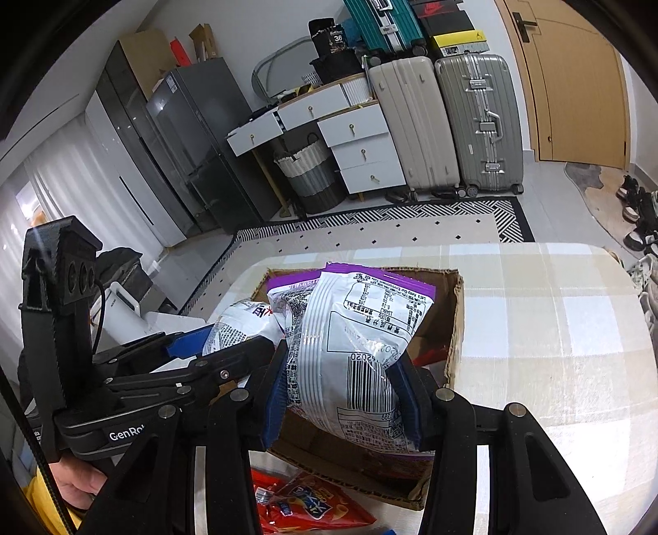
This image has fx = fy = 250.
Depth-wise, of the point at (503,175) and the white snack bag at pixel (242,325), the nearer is the white snack bag at pixel (242,325).
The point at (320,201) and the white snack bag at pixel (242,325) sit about 188.6 cm from each other.
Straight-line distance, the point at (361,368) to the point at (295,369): 2.8 cm.
